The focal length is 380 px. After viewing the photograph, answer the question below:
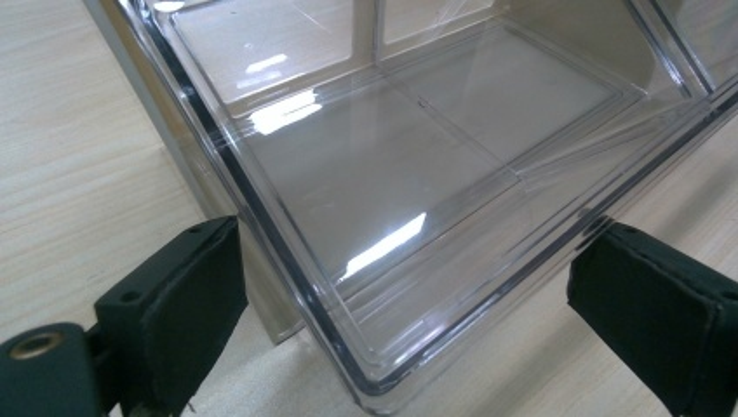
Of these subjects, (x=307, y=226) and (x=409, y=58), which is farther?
(x=409, y=58)

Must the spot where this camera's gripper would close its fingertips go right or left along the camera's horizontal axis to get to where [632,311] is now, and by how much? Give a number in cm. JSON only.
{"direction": "right", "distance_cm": 4.4}

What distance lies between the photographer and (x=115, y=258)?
0.526ft

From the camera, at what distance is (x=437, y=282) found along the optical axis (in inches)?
6.29

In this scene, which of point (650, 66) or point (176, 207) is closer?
point (176, 207)

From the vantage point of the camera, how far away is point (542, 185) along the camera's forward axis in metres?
0.193

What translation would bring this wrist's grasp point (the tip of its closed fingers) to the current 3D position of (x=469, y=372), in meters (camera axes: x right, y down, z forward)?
(0.027, 0.053, 0.026)

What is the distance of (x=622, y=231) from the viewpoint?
0.267ft

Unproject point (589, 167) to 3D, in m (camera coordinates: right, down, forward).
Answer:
(0.118, -0.022, 0.201)

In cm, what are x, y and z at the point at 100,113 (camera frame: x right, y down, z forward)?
(-15.2, -5.4, 21.1)

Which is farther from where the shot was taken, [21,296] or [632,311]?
[21,296]

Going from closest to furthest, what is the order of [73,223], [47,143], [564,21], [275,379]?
[275,379] → [73,223] → [47,143] → [564,21]

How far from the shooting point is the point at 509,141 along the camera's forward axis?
21.0 centimetres

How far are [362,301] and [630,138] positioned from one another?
18.4 centimetres

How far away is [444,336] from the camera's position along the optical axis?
0.230ft

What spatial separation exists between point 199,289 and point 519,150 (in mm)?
182

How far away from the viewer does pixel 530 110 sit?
0.742ft

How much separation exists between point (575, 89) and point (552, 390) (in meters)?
0.188

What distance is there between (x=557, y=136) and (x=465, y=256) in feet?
0.333

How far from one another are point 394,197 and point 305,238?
0.048m

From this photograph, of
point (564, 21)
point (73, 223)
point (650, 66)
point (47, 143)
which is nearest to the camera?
point (73, 223)

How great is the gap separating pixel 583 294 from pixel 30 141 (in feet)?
0.848

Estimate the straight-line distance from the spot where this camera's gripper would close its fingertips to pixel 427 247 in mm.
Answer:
58

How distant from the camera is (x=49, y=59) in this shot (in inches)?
9.34

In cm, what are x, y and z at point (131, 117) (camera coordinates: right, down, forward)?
(-13.3, -5.1, 21.0)

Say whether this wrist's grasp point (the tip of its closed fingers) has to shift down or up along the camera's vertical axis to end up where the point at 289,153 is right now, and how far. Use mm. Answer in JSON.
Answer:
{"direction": "up", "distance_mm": 36}

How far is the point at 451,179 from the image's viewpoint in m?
0.191
